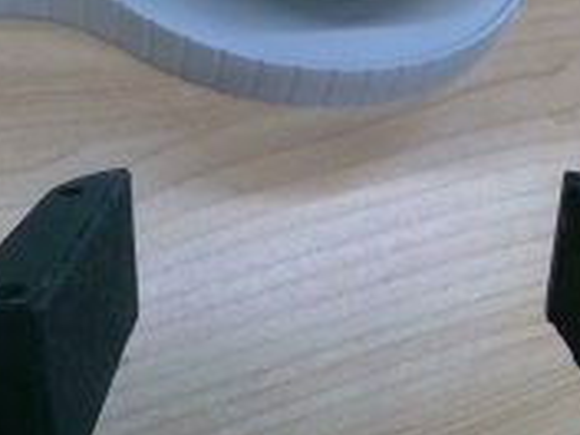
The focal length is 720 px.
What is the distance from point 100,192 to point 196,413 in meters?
0.076

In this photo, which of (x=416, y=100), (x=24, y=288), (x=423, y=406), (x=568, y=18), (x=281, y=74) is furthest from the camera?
(x=568, y=18)

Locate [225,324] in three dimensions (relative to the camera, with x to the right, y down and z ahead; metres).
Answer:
(-0.015, 0.024, 0.163)

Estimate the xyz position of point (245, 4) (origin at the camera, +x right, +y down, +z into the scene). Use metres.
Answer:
(-0.012, -0.059, 0.195)

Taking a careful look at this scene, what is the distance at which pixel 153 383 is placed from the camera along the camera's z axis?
0.501 feet

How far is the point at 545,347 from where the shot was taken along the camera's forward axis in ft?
0.584

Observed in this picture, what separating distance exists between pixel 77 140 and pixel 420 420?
0.106m

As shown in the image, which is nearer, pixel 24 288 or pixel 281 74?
pixel 24 288

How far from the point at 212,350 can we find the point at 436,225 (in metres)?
0.069

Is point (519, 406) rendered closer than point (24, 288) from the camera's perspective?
No

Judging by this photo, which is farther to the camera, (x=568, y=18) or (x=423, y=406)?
(x=568, y=18)

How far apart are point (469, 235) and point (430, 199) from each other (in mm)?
14

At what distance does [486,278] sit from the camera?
18.4cm

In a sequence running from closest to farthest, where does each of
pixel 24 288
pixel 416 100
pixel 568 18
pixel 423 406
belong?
pixel 24 288
pixel 423 406
pixel 416 100
pixel 568 18

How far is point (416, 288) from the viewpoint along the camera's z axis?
17.8 centimetres

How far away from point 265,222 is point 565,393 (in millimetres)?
83

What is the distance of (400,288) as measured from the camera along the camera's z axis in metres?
0.177

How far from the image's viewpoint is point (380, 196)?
7.48 inches

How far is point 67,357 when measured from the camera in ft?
0.245

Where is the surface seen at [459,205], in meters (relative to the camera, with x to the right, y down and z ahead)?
(0.046, -0.003, 0.194)

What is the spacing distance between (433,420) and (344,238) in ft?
0.156

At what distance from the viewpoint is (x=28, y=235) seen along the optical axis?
8.0cm

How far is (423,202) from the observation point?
0.192 m
